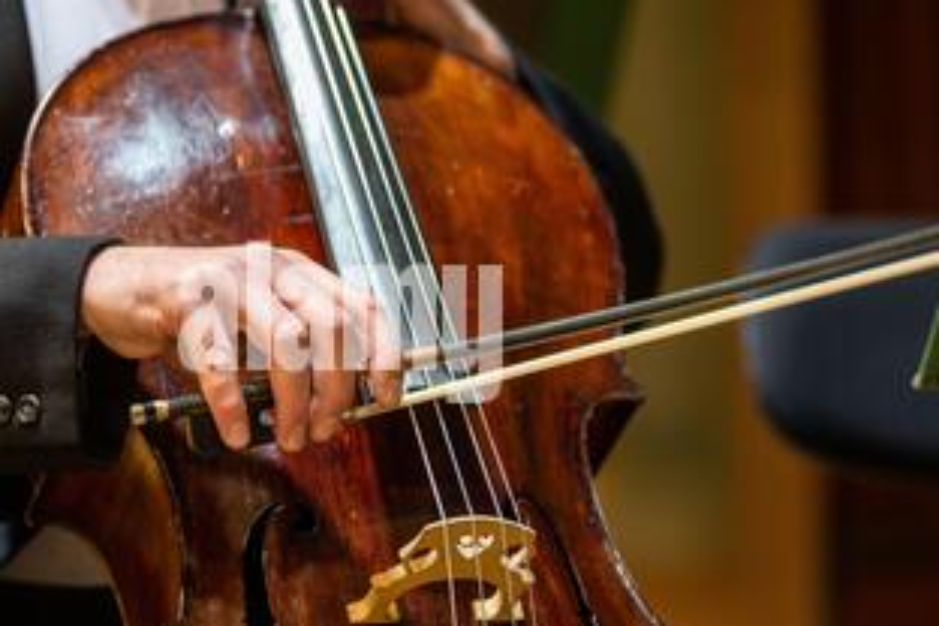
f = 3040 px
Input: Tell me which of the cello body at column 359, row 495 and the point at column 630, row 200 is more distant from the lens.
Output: The point at column 630, row 200
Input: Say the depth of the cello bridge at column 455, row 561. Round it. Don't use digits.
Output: Five feet
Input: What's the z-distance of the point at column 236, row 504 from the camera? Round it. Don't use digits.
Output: Five feet
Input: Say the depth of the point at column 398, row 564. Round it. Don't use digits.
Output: Five feet
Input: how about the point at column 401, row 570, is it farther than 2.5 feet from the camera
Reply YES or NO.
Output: YES
